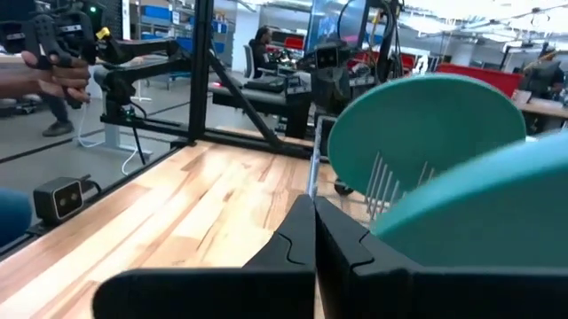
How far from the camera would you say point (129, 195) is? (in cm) about 48 centimeters
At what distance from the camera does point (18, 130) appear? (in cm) about 274 centimeters
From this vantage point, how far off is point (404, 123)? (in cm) about 39 centimeters
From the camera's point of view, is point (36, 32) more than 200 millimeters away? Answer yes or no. yes
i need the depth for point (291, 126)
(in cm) about 109 centimeters
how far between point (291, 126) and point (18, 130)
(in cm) about 309 centimeters
